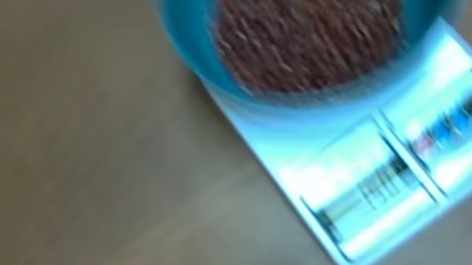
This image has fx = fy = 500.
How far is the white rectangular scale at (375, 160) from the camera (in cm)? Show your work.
Actual size ≈ 15.4 cm
Opposite edges: (279, 183), (469, 48)
Size in the image = √((469 − 279)² + (183 − 48)²) = 233 px
Distance from the camera = focal length × actual size ÷ size in the image = 500 × 15.4 ÷ 233 = 33.0 cm
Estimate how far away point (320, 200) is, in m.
0.324
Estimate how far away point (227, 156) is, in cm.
36.7
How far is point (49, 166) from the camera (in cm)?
39.8
